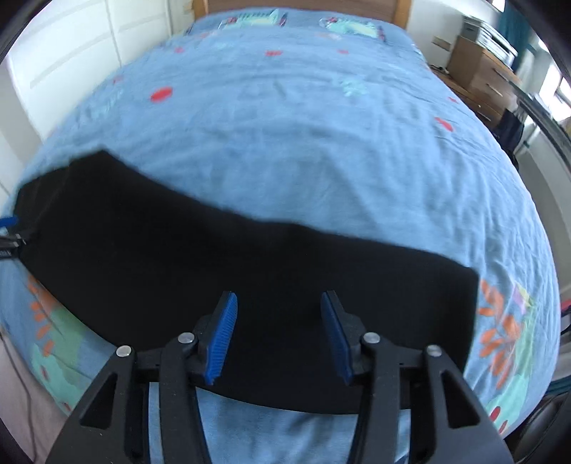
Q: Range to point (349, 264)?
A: 14.8 centimeters.
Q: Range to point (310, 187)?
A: 18.8 centimeters.
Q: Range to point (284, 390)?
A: 11.6 centimeters.
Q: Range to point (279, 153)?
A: 20.5 centimeters.
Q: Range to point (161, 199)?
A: 17.0 centimeters.
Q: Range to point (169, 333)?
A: 12.9 centimeters.
